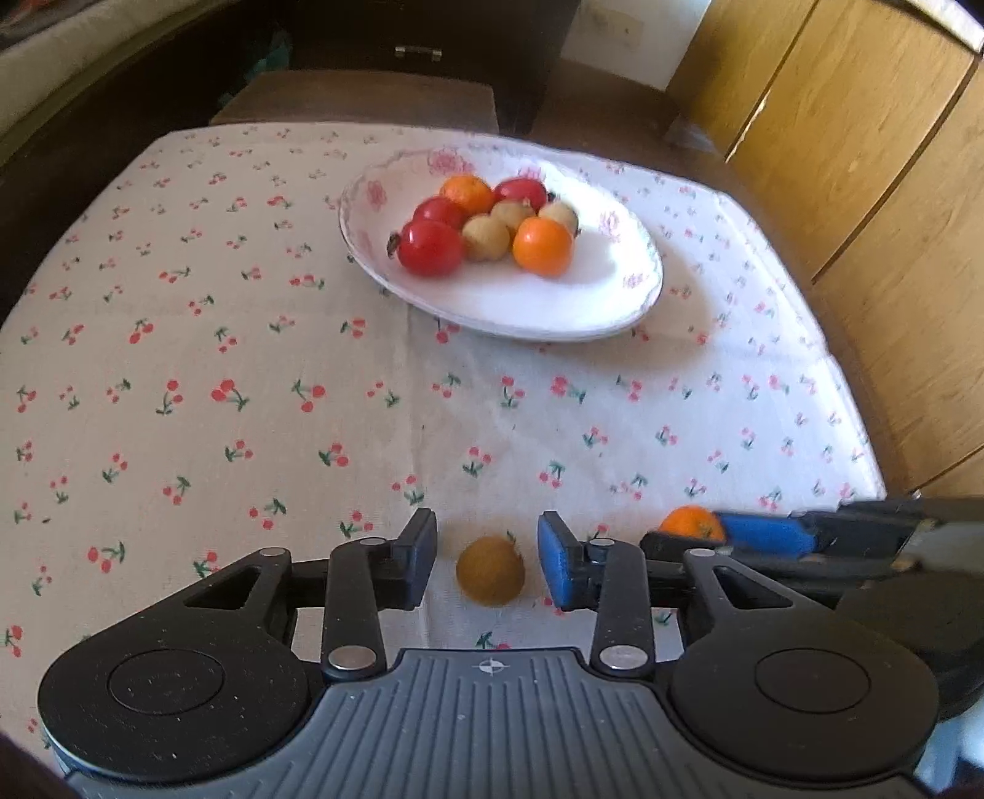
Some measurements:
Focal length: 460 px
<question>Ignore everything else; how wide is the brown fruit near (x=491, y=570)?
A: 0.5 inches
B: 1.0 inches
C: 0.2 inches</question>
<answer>B</answer>
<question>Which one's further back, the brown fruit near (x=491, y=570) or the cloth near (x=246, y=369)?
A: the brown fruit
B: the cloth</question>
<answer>B</answer>
